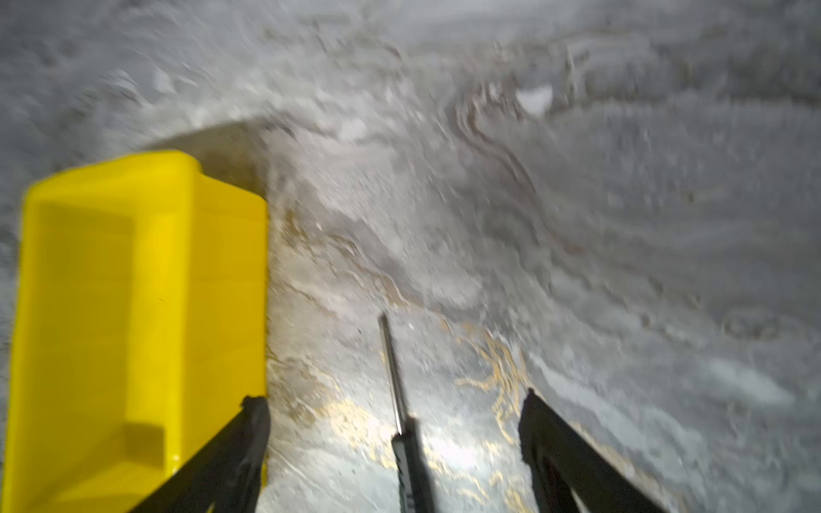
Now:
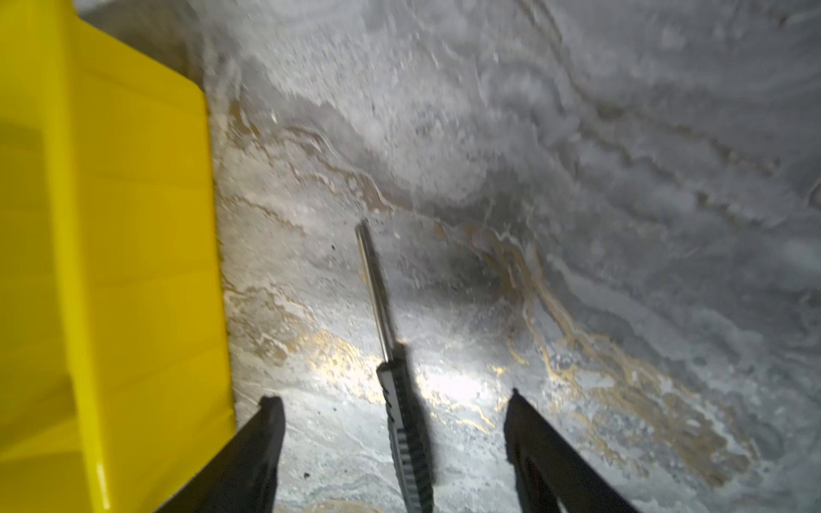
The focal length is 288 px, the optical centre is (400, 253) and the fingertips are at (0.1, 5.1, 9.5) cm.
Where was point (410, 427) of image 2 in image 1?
[417, 493]
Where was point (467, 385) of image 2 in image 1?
[466, 458]
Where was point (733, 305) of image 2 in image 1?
[676, 407]
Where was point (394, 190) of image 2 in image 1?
[410, 291]
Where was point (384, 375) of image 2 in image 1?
[397, 444]
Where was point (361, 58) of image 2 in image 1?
[388, 190]
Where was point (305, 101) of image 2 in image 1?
[344, 217]
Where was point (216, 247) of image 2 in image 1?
[264, 323]
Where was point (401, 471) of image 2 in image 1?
out of view
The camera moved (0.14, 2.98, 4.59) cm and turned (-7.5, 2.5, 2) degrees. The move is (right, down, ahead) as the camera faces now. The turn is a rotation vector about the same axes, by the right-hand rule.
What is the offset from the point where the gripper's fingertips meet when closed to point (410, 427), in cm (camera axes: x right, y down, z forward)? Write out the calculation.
Same point in image 1: (417, 493)
Lens distortion: small
Corrected for the turn = (417, 493) rotated by (7.5, -2.5, -2) degrees = (410, 434)
Disparity in y = 434 - 427 = 7 px, too small to triangulate
Estimated depth ≈ 15.3 cm
Right of the camera ≈ 0.5 cm
Down from the camera ≈ 8.6 cm
From the fingertips = (right, down, depth) - fingertips = (0.5, 8.6, 15.3) - (0.1, 5.1, 9.5) = (0.4, 3.5, 5.8) cm
Would closing now pinch that exact spot? no
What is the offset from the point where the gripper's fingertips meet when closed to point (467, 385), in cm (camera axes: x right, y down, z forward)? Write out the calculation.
Same point in image 1: (466, 458)
Lens distortion: small, but non-square pixels can throw off triangulation
Estimated depth ≈ 15.2 cm
Right of the camera ≈ 3.5 cm
Down from the camera ≈ 6.5 cm
From the fingertips = (right, down, depth) - fingertips = (3.5, 6.5, 15.2) - (0.1, 5.1, 9.5) = (3.4, 1.4, 5.7) cm
Would closing now pinch that exact spot? no
